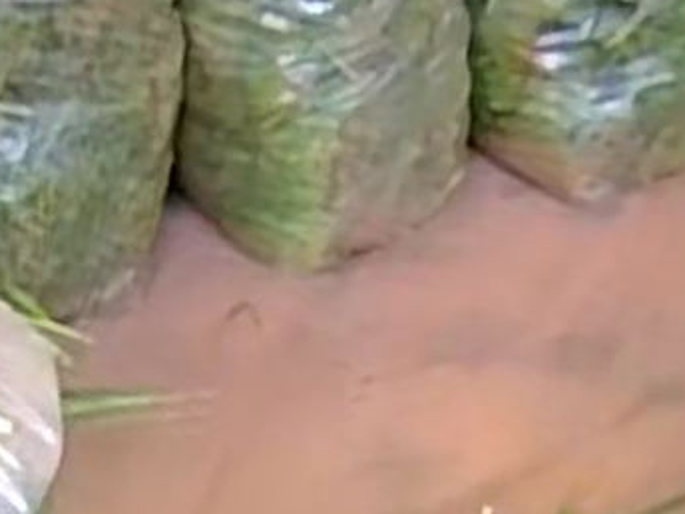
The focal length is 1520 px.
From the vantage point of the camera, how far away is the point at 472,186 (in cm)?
168.0

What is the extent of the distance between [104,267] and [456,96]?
0.394m

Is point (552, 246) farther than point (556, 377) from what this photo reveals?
Yes

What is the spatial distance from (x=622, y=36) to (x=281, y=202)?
384 mm

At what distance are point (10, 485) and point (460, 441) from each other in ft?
2.696

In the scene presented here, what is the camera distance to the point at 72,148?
1380 mm

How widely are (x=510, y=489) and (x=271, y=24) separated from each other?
1.547 ft

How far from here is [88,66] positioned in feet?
4.569

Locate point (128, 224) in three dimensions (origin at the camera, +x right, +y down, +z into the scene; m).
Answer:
(-0.204, -0.031, 1.454)

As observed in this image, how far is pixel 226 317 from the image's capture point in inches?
59.18

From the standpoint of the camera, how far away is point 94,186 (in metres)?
1.408

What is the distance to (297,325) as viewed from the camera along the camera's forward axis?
4.899 ft

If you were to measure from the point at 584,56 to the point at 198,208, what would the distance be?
0.416 m

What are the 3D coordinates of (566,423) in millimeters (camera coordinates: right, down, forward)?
(183, 138, 1337)

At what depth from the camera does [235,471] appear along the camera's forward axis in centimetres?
130.6

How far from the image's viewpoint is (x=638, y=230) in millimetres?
1590

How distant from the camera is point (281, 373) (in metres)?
1.428

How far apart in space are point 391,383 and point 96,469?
28.3 centimetres

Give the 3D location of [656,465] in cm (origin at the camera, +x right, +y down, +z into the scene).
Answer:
(24.3, 16.4, 128.3)

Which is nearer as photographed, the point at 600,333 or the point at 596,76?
the point at 600,333
